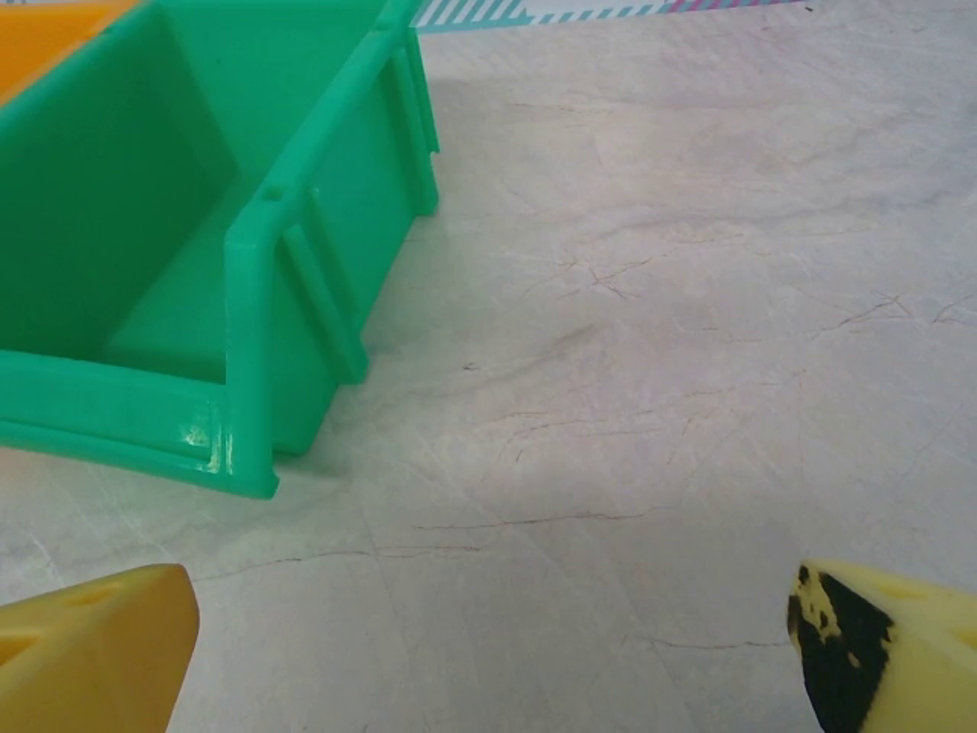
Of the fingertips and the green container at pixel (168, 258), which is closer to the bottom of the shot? the fingertips
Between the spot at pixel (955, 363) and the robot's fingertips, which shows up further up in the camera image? the spot at pixel (955, 363)
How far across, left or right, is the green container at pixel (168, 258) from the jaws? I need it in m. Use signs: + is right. -0.136
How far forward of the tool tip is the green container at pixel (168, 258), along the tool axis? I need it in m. 0.181
